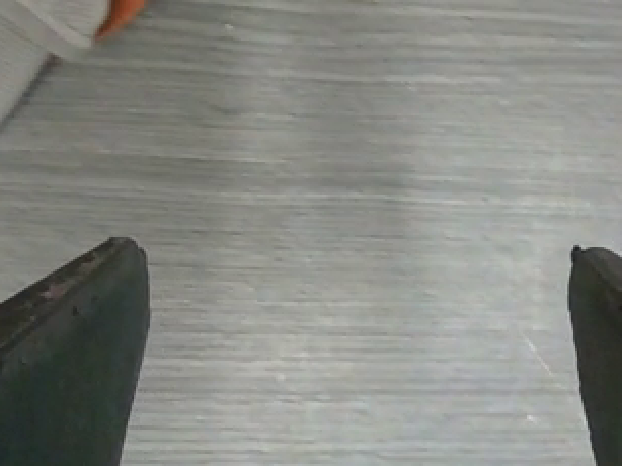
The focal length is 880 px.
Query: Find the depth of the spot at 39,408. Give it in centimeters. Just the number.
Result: 10.4
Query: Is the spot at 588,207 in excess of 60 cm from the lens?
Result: no
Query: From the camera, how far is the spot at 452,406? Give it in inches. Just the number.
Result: 11.0
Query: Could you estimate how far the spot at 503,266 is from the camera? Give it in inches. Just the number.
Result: 10.8
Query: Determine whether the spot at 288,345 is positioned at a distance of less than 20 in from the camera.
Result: yes
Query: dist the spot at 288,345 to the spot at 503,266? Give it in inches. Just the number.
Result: 2.8
